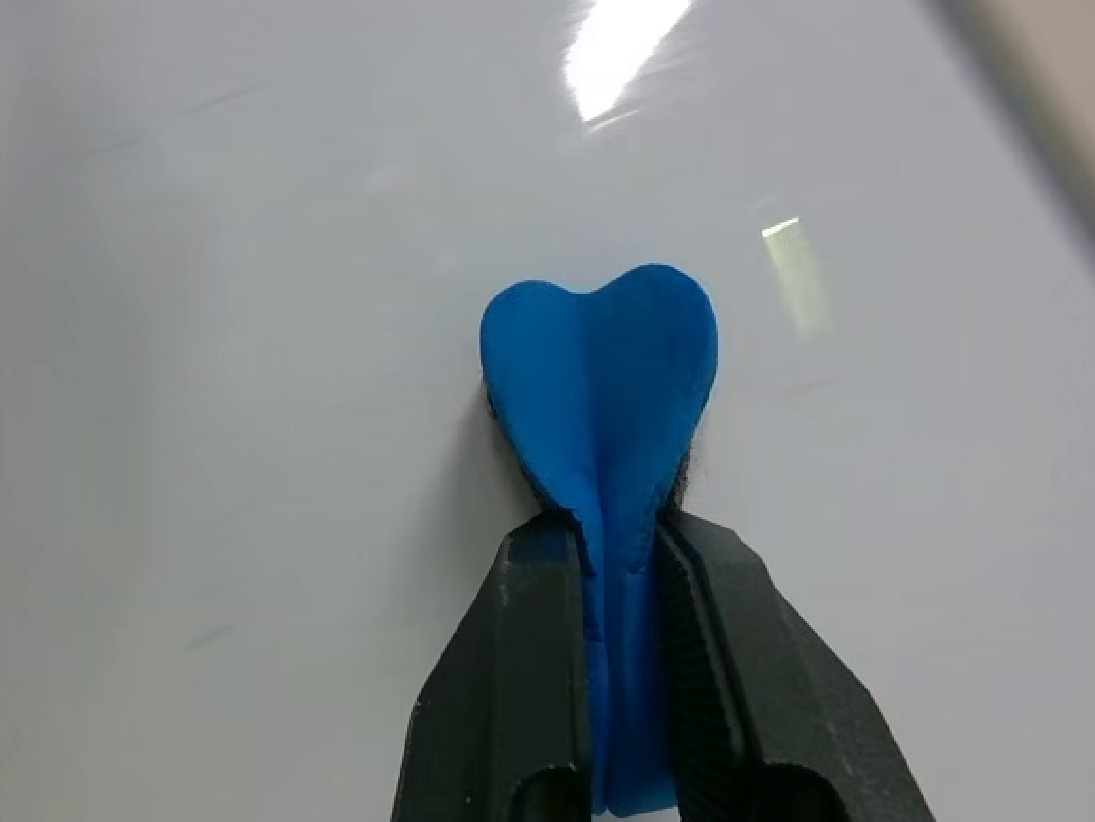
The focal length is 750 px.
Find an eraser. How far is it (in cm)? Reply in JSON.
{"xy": [603, 377], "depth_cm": 10.3}
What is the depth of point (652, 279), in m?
0.107
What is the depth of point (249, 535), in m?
0.119
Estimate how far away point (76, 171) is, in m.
0.133
